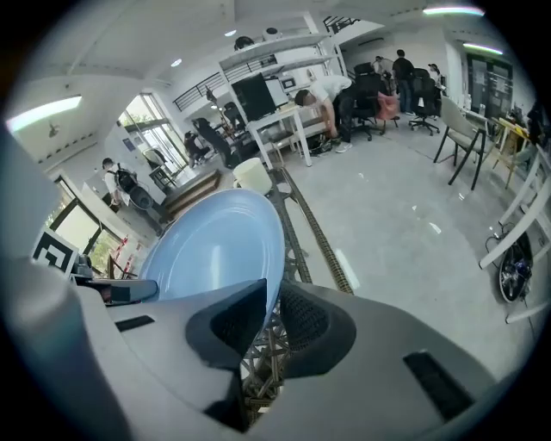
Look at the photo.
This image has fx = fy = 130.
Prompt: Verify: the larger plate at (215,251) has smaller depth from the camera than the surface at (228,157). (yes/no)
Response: Yes.

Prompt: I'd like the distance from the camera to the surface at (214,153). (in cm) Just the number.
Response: 362.9

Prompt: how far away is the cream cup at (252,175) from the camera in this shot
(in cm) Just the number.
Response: 32.6

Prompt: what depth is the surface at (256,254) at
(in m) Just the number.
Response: 0.144

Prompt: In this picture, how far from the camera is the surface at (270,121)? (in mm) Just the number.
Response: 1188

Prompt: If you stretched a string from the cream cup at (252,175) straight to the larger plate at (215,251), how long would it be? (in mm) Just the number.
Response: 224

